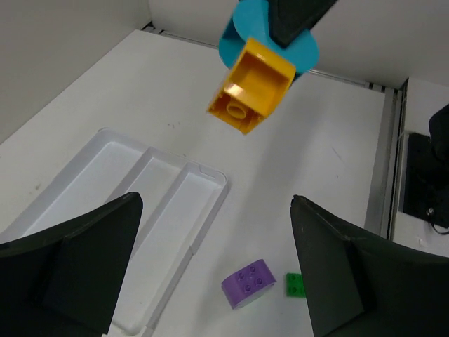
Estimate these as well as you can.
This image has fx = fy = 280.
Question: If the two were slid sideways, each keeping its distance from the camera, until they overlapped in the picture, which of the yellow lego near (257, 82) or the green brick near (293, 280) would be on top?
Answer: The yellow lego

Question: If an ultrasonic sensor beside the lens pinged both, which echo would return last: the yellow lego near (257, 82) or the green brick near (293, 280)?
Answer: The green brick

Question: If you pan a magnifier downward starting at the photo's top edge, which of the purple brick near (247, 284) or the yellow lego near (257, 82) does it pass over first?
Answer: The yellow lego

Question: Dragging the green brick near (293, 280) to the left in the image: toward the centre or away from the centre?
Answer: Toward the centre

